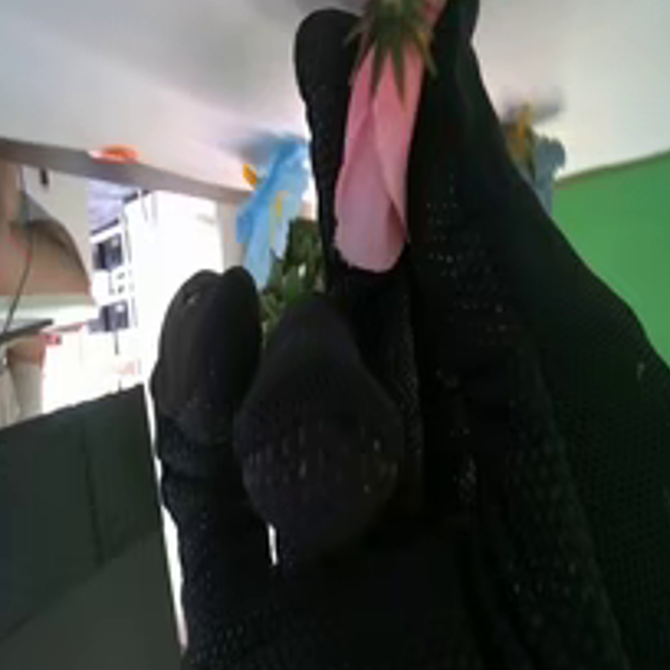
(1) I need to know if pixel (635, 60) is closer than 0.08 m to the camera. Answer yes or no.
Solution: No
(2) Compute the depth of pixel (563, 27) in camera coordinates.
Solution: 0.127 m
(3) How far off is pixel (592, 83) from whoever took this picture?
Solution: 0.164 m
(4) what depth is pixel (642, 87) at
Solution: 0.173 m
